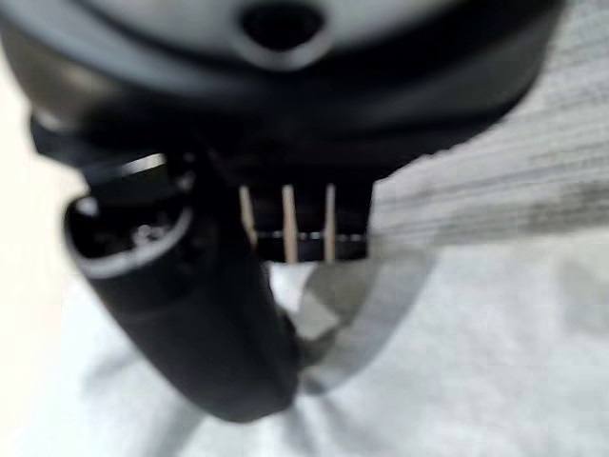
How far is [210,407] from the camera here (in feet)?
0.32

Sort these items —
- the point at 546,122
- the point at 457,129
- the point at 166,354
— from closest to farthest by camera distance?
the point at 457,129, the point at 166,354, the point at 546,122

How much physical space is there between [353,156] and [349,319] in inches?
3.93

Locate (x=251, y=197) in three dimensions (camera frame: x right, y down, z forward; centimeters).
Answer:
(-1.8, -1.4, 9.8)

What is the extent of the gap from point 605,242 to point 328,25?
115mm

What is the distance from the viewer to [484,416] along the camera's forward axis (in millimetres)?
115

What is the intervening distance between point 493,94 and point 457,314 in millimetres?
102

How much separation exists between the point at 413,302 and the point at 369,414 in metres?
0.06

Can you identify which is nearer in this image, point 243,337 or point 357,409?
point 243,337

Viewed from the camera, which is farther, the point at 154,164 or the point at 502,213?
the point at 502,213

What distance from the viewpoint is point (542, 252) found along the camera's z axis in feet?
0.34

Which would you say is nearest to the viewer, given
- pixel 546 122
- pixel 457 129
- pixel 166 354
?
pixel 457 129

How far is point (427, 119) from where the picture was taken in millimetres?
54

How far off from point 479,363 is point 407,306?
0.04 meters

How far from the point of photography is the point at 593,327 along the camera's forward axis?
0.347ft

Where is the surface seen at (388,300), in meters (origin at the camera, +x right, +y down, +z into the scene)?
(0.041, 0.030, 0.138)

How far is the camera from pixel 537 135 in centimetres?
10.9

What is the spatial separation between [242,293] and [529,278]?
0.12m

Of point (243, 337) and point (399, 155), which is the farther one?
point (243, 337)

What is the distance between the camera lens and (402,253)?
0.13 metres

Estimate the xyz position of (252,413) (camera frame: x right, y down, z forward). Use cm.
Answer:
(-1.9, 6.5, 10.6)

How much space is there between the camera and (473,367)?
12.1cm

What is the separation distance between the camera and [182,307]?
0.07 metres
